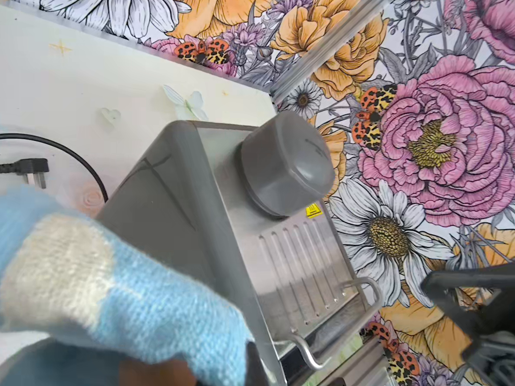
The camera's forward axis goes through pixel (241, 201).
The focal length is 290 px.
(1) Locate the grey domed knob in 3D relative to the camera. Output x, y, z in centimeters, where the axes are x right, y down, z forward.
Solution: [3.6, -2.8, 20.6]
